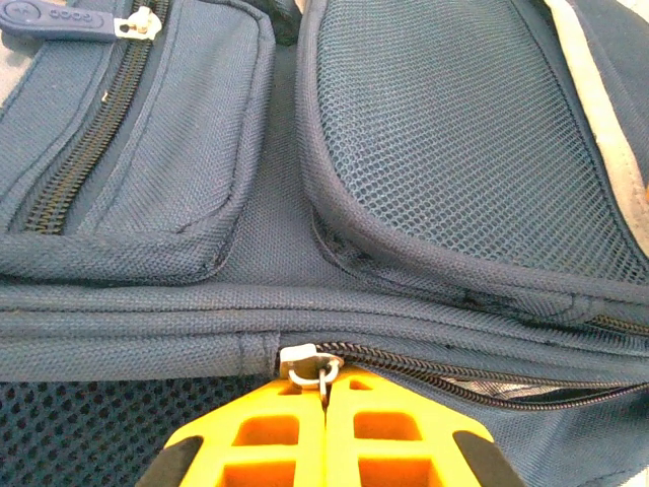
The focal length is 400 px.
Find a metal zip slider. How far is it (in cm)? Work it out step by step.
Position in the image: (309, 369)
Endpoints: (280, 355), (330, 382)
Span in the image = sqrt((330 - 280)**2 + (382 - 355)**2) = 57 px
Physical span ~ 1.2 cm
Distance from the camera = focal length * physical span / span in the image = 400 * 1.2 / 57 = 8.4 cm
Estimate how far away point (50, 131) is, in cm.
10.3
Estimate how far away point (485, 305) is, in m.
0.100
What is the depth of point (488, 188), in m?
0.115
